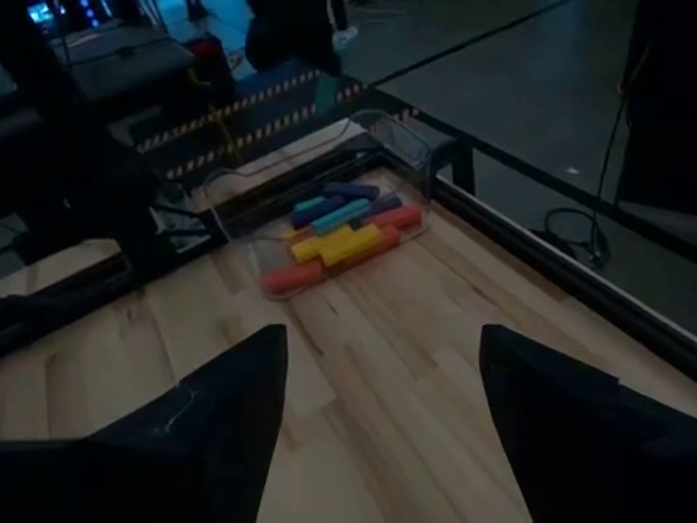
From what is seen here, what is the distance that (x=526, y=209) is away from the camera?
1.877 metres

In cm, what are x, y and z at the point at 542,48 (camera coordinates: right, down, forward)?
(120.0, -131.8, 294.5)

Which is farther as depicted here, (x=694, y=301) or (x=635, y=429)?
(x=694, y=301)

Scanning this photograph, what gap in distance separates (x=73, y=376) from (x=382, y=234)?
0.395m

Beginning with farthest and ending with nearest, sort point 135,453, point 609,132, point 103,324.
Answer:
point 609,132 > point 103,324 > point 135,453

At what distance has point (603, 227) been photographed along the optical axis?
171.2 cm

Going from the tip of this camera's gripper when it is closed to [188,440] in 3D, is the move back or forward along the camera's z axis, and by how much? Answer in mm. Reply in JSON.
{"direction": "back", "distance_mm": 51}

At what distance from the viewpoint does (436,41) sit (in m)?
3.391

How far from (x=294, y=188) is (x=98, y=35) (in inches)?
28.30

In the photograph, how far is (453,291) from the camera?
51.7cm

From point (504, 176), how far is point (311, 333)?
176.3cm

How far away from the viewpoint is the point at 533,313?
0.476 meters

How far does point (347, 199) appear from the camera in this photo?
2.086ft

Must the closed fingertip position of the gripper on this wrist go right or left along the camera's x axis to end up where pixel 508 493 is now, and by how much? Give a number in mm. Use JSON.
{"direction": "right", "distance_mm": 113}

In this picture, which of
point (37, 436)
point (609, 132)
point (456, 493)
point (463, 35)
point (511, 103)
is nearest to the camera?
point (456, 493)

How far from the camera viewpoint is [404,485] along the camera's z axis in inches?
14.91

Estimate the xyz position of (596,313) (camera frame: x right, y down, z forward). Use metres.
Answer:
(0.240, 0.050, 0.461)

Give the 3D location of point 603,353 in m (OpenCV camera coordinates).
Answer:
(0.230, 0.083, 0.429)

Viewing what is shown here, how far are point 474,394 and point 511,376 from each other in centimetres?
35.7

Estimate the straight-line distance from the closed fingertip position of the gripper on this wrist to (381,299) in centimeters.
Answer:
42.1

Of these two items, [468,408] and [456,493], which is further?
[468,408]

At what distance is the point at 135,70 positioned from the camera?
2.858 feet

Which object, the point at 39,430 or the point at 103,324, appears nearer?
the point at 39,430

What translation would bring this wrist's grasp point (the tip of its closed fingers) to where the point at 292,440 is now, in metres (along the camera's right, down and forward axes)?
(-0.060, 0.143, 0.317)

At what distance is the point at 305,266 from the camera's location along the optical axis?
1.865 feet

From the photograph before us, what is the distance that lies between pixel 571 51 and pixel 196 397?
3.325 metres

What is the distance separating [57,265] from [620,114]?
1793mm
